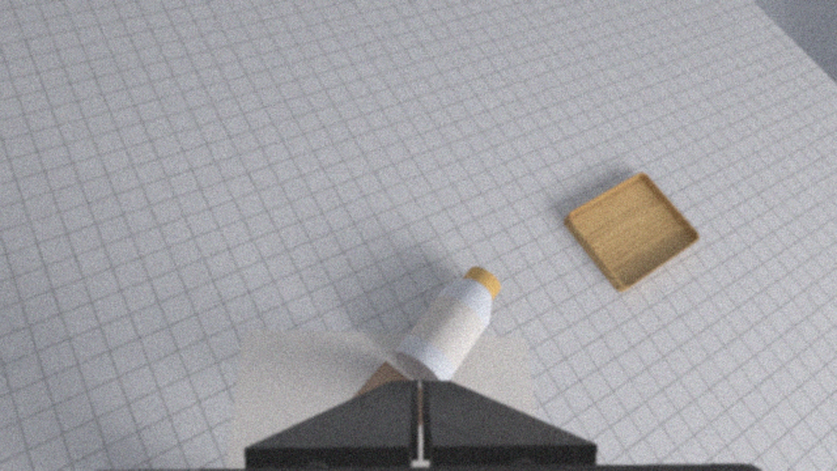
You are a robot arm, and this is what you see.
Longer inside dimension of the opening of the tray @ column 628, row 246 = 4 inches
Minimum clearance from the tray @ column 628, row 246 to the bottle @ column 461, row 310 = 4 inches
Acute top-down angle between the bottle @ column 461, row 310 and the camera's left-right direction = 54°
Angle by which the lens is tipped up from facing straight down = 29°
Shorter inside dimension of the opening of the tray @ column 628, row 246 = 3 inches
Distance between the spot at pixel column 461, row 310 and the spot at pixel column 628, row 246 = 8 inches
